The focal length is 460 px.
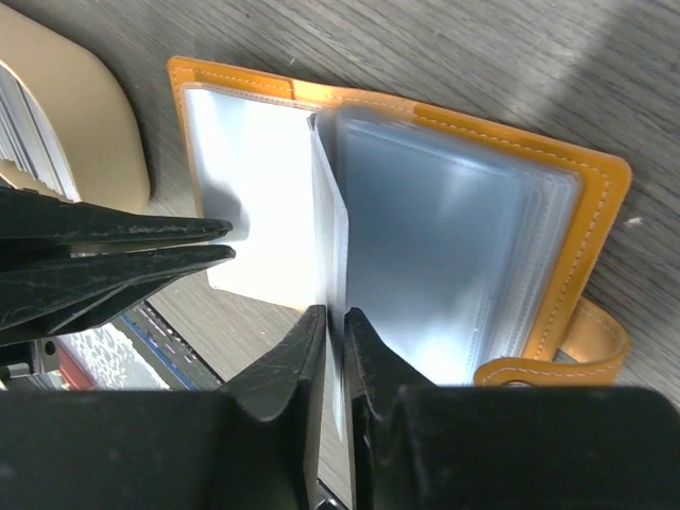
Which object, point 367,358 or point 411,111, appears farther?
point 411,111

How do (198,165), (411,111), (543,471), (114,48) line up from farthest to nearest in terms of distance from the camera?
(114,48), (198,165), (411,111), (543,471)

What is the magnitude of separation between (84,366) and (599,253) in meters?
0.780

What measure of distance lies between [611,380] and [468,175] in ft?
0.220

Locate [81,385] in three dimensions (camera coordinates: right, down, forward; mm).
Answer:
(-428, 215, 753)

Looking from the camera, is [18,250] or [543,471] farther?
[18,250]

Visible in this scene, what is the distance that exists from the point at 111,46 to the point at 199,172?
97 millimetres

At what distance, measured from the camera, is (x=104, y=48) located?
0.226 m

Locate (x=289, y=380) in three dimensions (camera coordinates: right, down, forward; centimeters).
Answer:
(-0.9, 2.3, 8.5)

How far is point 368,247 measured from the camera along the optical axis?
0.155 m

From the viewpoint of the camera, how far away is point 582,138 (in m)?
0.108

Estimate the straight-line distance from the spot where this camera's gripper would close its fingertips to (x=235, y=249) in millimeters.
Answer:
68

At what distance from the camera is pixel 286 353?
0.100 metres

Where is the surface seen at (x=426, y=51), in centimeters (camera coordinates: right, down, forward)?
(2.3, -5.4, 12.3)

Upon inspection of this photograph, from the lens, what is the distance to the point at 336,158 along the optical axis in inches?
5.80

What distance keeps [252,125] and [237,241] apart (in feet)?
0.176

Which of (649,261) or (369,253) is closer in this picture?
(649,261)

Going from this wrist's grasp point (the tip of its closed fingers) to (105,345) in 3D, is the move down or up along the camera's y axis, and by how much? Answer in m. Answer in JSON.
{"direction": "down", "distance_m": 0.089}

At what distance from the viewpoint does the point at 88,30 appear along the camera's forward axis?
0.746 feet

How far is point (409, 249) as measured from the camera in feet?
0.474

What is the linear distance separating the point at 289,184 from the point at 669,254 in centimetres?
11.7

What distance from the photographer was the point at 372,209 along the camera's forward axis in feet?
0.480

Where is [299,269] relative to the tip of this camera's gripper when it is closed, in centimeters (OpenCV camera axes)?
(-1.4, -1.4, 4.1)

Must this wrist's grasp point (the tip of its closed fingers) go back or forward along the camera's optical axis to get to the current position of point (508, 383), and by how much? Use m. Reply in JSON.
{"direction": "back", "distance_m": 0.031}

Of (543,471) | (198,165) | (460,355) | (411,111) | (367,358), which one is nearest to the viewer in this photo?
(543,471)

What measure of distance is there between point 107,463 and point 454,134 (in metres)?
0.116

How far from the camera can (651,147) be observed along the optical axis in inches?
3.95
